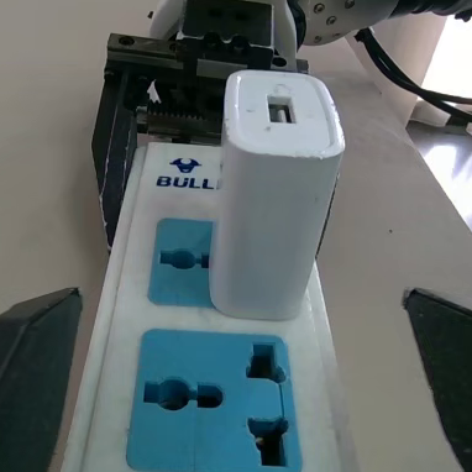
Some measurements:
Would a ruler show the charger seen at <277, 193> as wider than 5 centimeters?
No.
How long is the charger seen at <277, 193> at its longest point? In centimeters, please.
5.2 centimeters.
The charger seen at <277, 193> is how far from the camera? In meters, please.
0.087 meters.
